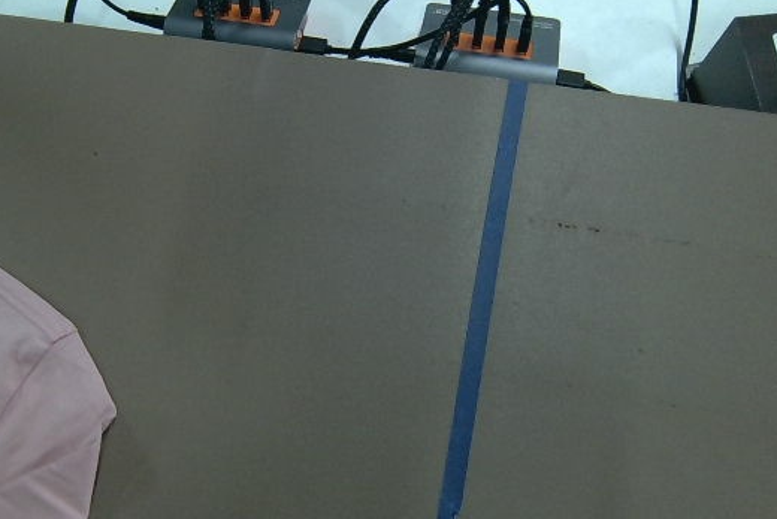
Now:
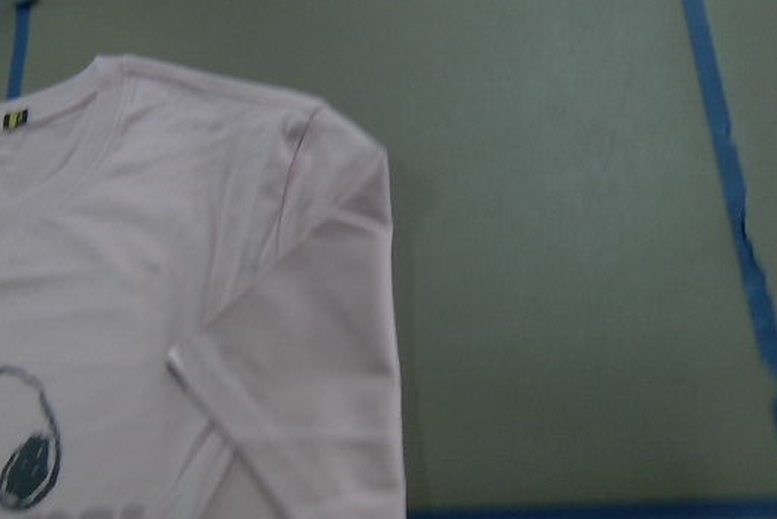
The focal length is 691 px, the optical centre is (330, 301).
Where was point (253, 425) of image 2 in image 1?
out of view
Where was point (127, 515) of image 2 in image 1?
out of view
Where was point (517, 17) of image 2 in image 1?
[304, 309]
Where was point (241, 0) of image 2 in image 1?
[34, 166]
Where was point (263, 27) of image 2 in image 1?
[45, 210]
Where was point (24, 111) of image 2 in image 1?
out of view
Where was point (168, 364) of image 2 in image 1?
out of view
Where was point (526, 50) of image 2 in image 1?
[298, 353]
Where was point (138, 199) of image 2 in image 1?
out of view
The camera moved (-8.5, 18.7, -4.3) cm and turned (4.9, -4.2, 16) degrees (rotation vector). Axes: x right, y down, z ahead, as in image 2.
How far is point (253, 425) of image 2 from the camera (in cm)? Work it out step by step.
Same point in image 1: out of view, so can't triangulate
Depth ≈ 34.1 cm
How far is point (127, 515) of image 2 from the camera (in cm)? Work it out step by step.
Same point in image 1: out of view, so can't triangulate
Depth ≈ 34.4 cm
